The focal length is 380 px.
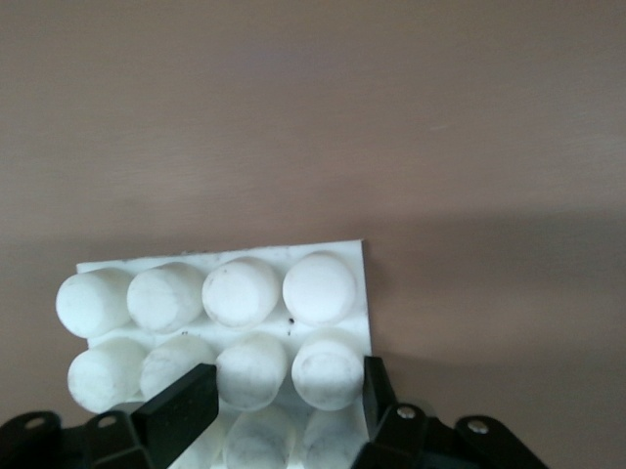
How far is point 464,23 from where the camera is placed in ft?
0.461

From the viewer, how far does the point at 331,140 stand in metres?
0.152

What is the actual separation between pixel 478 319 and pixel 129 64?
18.0 cm

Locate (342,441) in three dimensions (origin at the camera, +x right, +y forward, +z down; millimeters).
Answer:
(10, 138, 75)

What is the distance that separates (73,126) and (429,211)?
0.524 ft

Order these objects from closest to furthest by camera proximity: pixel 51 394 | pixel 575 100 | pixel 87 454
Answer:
pixel 87 454 < pixel 575 100 < pixel 51 394

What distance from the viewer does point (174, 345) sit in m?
0.151

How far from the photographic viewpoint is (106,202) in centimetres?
16.9

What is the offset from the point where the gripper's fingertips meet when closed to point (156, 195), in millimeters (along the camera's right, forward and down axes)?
(-59, 1, -77)

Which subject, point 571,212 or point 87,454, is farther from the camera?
point 571,212

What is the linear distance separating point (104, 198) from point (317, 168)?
98 mm

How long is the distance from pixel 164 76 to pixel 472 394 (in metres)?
0.183

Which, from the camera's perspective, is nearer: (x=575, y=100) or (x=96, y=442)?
(x=96, y=442)

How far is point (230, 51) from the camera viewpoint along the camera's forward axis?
0.155 m

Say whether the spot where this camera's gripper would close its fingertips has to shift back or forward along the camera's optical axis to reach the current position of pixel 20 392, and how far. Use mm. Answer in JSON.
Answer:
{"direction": "forward", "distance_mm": 21}

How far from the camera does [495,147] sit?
0.142 m

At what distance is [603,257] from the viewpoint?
0.140m

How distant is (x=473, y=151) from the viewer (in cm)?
14.4

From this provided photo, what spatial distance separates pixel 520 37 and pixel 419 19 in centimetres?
3.8

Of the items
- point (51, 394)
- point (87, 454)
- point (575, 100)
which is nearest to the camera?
point (87, 454)

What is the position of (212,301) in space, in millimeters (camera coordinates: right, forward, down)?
(-37, 138, 24)

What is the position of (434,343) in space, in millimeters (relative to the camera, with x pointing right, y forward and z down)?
(48, 151, 43)

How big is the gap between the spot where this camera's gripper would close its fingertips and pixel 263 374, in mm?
24

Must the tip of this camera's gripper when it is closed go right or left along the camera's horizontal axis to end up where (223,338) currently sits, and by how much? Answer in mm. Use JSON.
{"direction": "left", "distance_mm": 27}

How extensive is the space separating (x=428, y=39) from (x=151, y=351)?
0.170m

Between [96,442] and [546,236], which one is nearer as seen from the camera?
[96,442]

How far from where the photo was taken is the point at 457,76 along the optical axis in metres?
0.143
